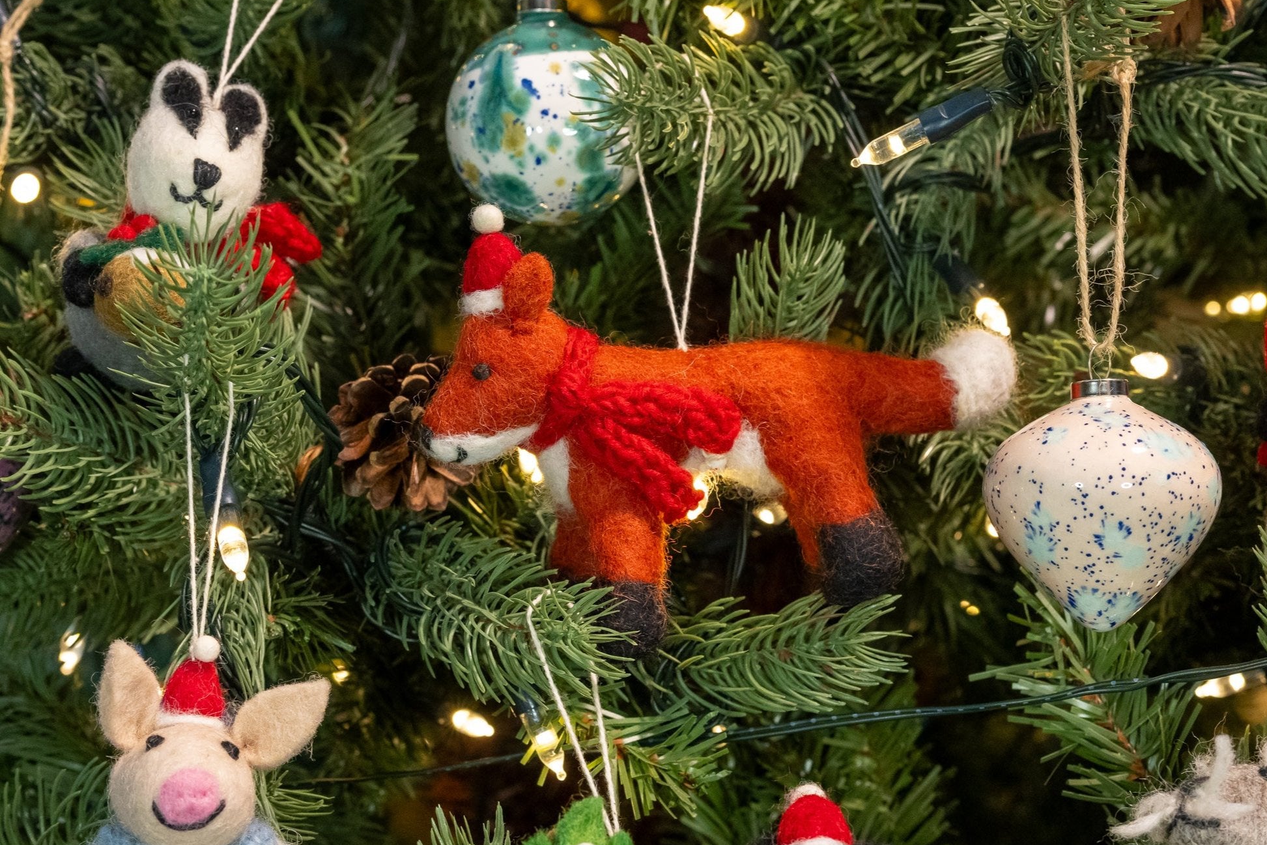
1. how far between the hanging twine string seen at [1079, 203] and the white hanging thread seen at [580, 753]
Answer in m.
About 0.164 meters apart.
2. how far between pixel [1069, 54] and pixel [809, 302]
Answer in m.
About 0.082 meters apart.
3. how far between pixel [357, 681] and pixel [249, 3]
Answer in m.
About 0.168 meters apart.
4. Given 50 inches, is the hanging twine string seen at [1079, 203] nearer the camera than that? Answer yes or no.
yes
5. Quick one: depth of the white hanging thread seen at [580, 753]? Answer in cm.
Roughly 51.3 centimeters from the viewpoint.
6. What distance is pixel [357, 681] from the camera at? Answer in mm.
I'd estimate 592 millimeters.
